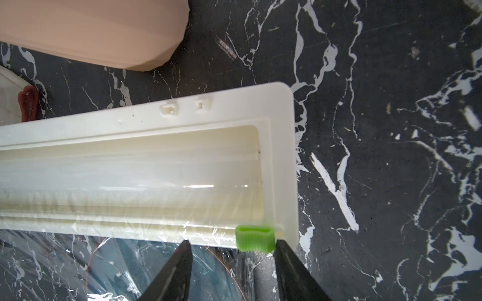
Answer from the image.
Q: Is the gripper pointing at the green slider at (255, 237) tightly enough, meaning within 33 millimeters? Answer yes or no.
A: Yes.
